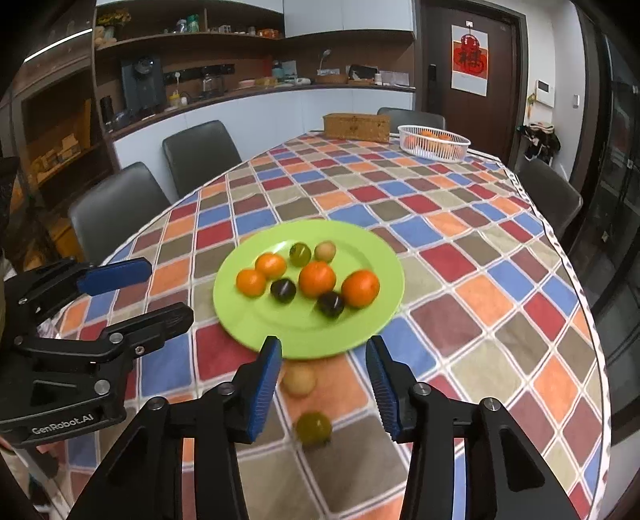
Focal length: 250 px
the green plate near <248, 316> distance to camera	24.3 cm.
the spot at <151, 204> vs the spot at <245, 474> closest	The spot at <245, 474>.
sensor-to-spot at <349, 233> distance	33.4 cm.
